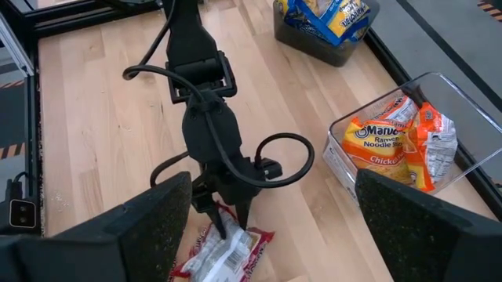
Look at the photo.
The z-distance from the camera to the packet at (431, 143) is 34.4cm.
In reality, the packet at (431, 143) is 7.0cm wide.
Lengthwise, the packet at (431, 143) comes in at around 10.9cm.
